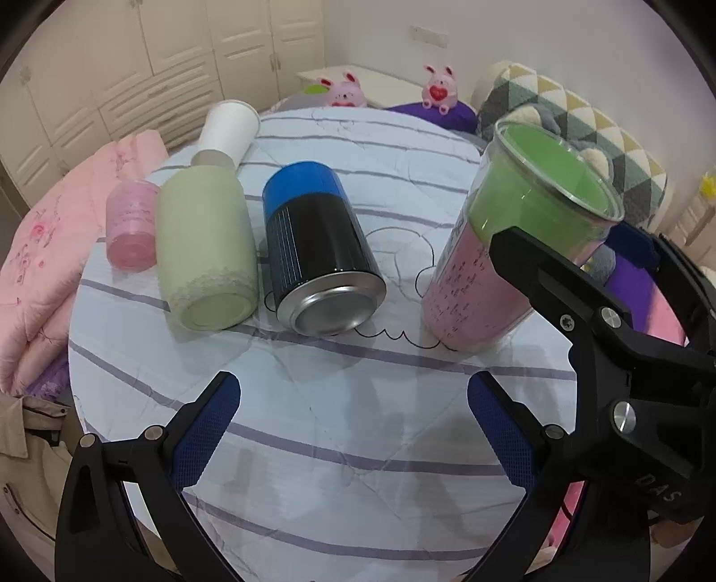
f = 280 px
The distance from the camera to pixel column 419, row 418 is 15.1cm.
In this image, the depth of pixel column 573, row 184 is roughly 9.4cm.
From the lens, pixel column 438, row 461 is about 13.6cm away.
